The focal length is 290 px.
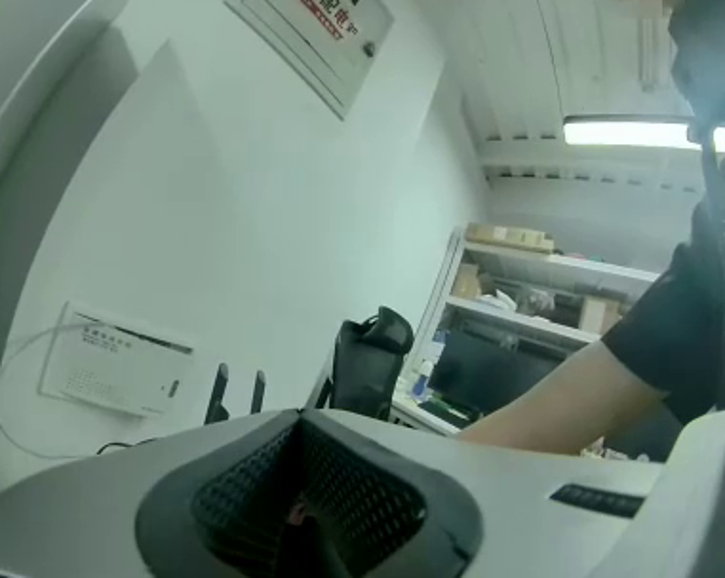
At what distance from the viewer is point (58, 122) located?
37.4 centimetres

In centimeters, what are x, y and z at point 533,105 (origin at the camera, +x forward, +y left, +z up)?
(179.9, -132.6, 130.0)

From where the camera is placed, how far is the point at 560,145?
200.4 cm

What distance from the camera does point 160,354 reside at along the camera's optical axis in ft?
1.807

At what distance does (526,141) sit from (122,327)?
2.860 metres

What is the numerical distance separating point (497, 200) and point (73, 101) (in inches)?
122.20

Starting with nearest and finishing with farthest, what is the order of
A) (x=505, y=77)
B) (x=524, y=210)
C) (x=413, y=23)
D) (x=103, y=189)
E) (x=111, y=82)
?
(x=103, y=189) → (x=111, y=82) → (x=413, y=23) → (x=505, y=77) → (x=524, y=210)

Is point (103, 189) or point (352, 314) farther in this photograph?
point (352, 314)

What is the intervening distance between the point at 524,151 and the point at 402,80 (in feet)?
5.601

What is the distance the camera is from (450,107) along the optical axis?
5.914ft

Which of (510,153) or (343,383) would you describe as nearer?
(343,383)

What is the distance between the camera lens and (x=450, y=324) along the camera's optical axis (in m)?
2.315

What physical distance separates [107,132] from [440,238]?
1960mm

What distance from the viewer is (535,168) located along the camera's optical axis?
244.5 centimetres

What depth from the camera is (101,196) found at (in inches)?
15.44

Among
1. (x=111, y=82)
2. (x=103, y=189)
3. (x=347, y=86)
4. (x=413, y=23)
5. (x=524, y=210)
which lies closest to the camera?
(x=103, y=189)

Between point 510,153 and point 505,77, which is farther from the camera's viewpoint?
point 510,153

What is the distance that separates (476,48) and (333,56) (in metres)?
1.454

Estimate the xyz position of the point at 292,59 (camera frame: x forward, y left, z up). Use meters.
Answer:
(0.617, 0.165, 0.618)

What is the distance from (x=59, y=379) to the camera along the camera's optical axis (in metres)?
0.387

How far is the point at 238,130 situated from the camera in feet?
1.884

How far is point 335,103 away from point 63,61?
0.717 meters

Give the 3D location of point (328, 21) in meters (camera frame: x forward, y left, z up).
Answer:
(0.661, 0.066, 0.809)
